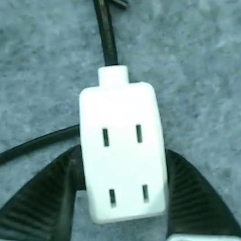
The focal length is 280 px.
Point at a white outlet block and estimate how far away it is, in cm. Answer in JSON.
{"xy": [120, 118], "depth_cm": 11.1}
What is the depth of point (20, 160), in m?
0.161
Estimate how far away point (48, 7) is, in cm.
13.5
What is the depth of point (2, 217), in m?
0.086
